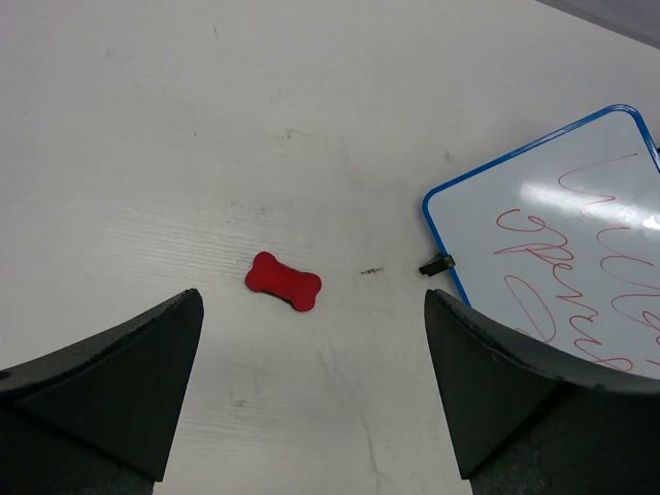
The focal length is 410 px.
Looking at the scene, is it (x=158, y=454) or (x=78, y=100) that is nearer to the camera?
(x=158, y=454)

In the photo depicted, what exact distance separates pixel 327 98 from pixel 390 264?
0.197 metres

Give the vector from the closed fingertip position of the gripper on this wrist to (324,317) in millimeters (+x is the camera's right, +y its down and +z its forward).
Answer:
(1, 50, 270)

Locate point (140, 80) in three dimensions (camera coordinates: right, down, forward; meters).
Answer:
(-0.187, -0.171, 0.402)

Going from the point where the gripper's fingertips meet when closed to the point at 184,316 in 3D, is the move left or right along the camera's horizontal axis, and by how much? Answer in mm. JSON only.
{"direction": "left", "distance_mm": 42}

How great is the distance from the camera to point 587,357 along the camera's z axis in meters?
0.404

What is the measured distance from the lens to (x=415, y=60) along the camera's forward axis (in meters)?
0.488

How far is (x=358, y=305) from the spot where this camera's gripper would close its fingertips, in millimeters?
286

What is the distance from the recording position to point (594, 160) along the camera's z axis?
1.246 feet

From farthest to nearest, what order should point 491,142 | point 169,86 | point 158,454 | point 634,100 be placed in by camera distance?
point 634,100, point 491,142, point 169,86, point 158,454

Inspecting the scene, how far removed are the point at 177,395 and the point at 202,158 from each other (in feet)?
1.059

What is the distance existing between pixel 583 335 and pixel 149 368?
1.401ft

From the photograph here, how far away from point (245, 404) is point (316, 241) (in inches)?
6.90

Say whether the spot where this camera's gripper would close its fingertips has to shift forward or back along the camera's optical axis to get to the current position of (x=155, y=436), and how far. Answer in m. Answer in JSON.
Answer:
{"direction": "back", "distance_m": 0.039}

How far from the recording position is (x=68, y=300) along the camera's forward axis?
362mm

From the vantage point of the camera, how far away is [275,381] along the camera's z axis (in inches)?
15.68

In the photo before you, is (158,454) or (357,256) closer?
(158,454)

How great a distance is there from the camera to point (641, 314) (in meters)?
0.383

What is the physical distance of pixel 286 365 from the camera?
403 mm

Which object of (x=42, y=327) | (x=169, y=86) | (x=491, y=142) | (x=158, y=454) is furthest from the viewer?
(x=491, y=142)

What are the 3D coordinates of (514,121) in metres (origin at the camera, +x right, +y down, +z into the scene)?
(0.238, -0.168, 0.515)

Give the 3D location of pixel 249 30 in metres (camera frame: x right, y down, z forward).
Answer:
(-0.086, -0.242, 0.438)

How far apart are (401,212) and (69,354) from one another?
400 mm

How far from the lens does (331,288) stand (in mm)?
425

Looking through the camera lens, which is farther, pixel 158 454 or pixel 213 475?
pixel 213 475

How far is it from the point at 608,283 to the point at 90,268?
0.491 meters

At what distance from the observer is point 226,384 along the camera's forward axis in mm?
386
